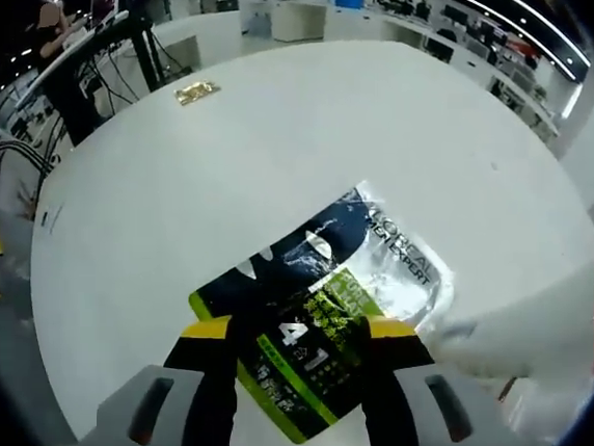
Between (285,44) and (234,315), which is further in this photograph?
(285,44)

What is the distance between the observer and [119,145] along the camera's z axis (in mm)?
208

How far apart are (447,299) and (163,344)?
0.196m

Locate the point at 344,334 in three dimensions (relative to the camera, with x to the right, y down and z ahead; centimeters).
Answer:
(2.8, 6.6, 11.6)

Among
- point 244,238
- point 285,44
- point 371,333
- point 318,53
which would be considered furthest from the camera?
point 285,44

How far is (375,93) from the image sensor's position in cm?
26.4

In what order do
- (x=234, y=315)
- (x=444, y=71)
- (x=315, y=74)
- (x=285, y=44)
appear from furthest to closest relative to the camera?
(x=285, y=44)
(x=444, y=71)
(x=315, y=74)
(x=234, y=315)

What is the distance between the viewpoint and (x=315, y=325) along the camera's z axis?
0.390ft

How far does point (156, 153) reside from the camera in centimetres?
19.3

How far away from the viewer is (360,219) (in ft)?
0.510

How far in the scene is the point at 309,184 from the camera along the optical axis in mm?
172

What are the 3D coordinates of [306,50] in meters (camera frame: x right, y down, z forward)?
(0.021, -0.375, 0.371)

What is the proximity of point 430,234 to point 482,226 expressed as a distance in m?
0.073

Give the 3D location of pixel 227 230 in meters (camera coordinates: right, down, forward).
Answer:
(-0.049, 0.005, 0.150)

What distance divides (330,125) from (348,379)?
224mm

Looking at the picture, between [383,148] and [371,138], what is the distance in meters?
0.017

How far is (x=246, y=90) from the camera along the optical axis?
25.5 cm

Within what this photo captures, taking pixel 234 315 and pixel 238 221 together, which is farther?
pixel 238 221

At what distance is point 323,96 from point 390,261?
220mm

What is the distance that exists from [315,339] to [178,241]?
0.378 ft

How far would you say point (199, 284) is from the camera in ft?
0.426

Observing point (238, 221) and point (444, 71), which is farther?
point (444, 71)

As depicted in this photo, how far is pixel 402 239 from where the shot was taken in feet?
0.486
